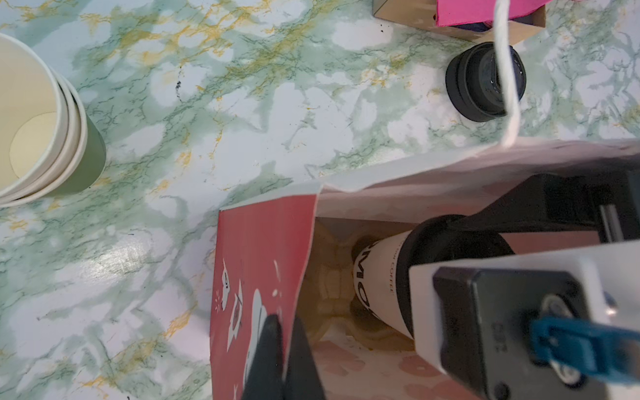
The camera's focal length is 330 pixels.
Okay, point (66, 83) versus point (165, 160): which one's closer to the camera?
A: point (66, 83)
B: point (165, 160)
A
Okay, point (374, 134) versus point (295, 364): which one's closer to the camera?
A: point (374, 134)
B: point (295, 364)
B
Okay, point (566, 77) versus point (339, 82): which one's closer to the camera?
A: point (339, 82)
B: point (566, 77)
A
what is distance of point (633, 83) to the camera
A: 289 millimetres
B: 551 millimetres
B
Calculate the distance from point (566, 77) to point (339, 82).
A: 691 millimetres
B: 1340 millimetres
C: 356 millimetres
D: 2600 millimetres
C
What is the direct line distance between point (633, 83) and point (374, 134)?
A: 933 millimetres
B: 461 millimetres
C: 228 millimetres
B
Report the point-to-point distance between point (165, 160) and point (295, 364).
A: 1129 millimetres
B: 562 millimetres
C: 2268 millimetres
D: 280 millimetres
D
